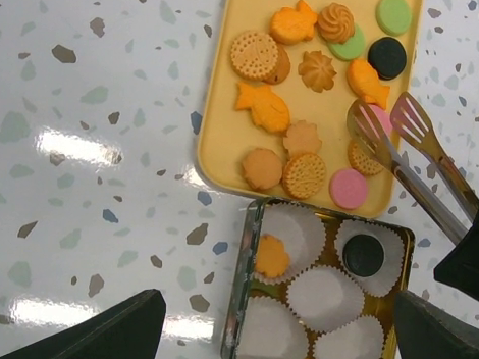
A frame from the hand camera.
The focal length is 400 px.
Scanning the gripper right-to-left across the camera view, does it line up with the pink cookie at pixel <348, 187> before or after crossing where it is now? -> Before
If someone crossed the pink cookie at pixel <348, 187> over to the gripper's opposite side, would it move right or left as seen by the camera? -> Left
